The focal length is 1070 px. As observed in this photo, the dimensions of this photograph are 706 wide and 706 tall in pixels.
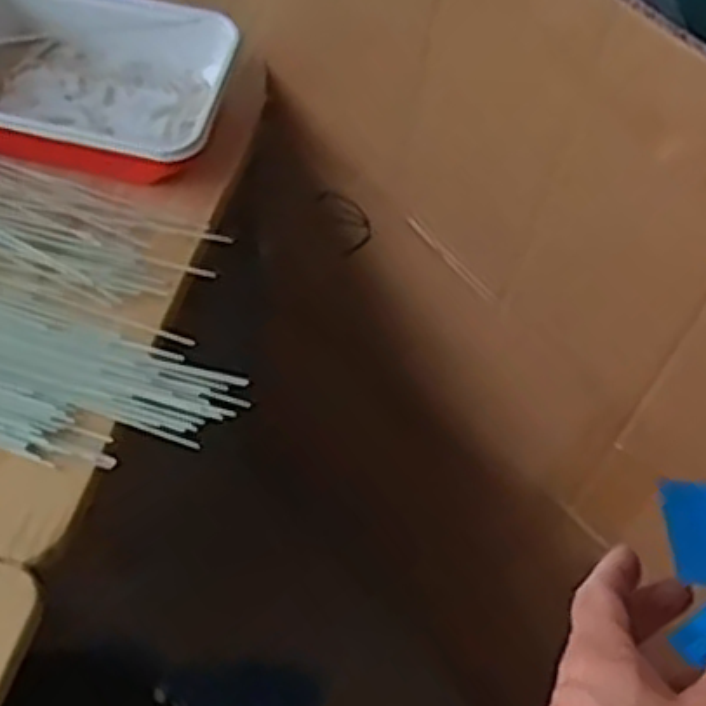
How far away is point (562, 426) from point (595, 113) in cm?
20.3

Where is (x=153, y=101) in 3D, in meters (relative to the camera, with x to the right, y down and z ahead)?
(-0.119, -0.150, 0.641)

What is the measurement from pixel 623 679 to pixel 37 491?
293mm

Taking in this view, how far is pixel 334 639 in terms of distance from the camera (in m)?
0.98

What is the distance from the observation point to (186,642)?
0.95 m

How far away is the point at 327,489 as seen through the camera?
1009 millimetres

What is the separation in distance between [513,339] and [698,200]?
164mm

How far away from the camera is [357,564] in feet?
3.29

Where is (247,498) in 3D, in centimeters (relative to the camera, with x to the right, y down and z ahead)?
(-9.9, 13.6, 99.5)

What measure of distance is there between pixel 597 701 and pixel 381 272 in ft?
1.24

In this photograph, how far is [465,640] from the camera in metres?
0.99

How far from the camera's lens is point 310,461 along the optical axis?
1006 mm

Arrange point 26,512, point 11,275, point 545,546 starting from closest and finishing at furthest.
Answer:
point 26,512 < point 11,275 < point 545,546

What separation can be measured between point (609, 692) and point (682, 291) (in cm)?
23.2

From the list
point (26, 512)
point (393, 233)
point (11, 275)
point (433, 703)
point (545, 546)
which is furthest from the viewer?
point (433, 703)

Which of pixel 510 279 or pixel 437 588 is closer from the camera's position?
pixel 510 279

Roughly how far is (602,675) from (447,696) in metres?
0.69

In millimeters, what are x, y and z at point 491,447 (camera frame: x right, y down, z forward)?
(87, 60, 676)

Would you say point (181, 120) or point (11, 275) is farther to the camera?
point (181, 120)

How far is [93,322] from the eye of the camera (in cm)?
54.6

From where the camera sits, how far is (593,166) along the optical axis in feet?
1.60

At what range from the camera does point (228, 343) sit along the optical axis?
1.00 metres

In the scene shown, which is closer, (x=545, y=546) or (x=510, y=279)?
(x=510, y=279)
